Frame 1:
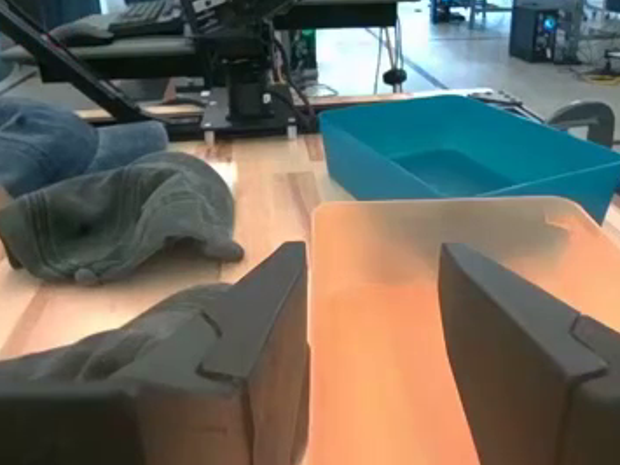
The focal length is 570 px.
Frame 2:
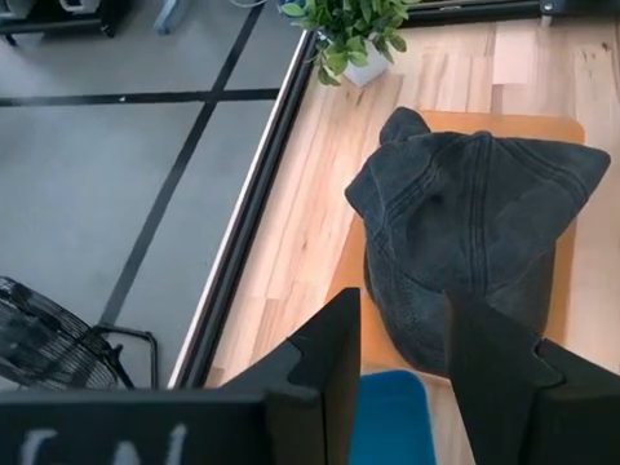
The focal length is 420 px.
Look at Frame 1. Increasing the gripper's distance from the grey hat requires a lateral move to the right.
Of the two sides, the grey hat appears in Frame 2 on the right.
